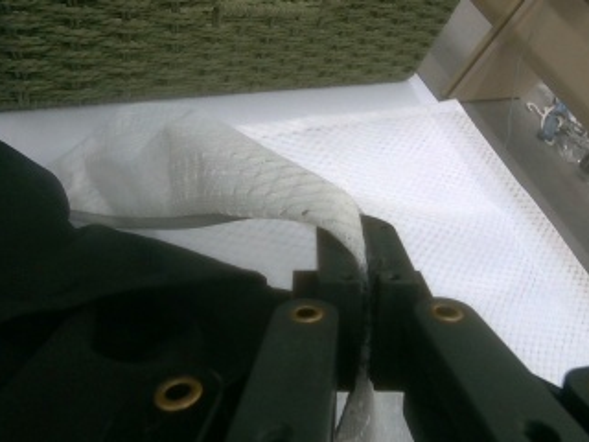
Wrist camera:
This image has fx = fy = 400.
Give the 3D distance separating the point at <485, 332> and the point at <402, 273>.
0.9 in
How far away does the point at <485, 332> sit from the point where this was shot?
2.5 in
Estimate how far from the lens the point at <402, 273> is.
3.2 in
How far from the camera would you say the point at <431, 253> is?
12.0 in
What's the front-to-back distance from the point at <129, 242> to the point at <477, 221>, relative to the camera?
5.1 in
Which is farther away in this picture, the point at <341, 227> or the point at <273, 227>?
the point at <273, 227>
